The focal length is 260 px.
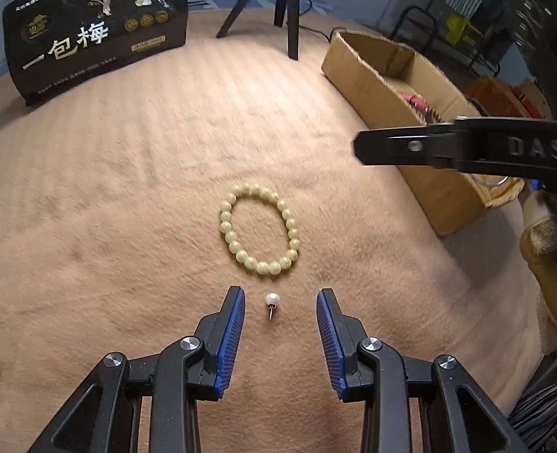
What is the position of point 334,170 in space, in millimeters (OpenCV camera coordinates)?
(48, -48, 215)

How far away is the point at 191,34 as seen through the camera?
295 millimetres

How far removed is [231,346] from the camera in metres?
0.085

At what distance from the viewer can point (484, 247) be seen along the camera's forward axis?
227 mm

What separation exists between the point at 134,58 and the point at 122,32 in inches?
1.76

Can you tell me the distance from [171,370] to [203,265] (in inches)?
3.84

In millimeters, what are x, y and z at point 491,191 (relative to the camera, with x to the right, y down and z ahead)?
(291, -49, 262)

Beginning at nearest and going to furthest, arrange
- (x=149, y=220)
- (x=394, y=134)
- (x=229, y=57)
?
(x=394, y=134)
(x=149, y=220)
(x=229, y=57)

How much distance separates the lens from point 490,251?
228mm

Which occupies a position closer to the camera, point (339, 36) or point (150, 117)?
point (150, 117)

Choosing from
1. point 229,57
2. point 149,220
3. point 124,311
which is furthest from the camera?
point 229,57

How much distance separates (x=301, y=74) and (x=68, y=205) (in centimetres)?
29.2

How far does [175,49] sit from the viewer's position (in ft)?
0.879

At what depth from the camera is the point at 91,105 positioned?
0.649ft

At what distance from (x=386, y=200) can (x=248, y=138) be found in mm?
132

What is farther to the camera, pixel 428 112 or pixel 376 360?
pixel 428 112

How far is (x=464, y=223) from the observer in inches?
7.18

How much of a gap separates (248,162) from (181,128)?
0.070m

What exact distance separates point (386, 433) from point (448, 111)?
15.74 inches

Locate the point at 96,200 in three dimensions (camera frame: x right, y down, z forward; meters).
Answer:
(-0.137, -0.020, 0.159)

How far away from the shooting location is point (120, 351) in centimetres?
12.2

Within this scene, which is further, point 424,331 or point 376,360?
point 424,331

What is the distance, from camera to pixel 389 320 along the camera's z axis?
6.59 inches
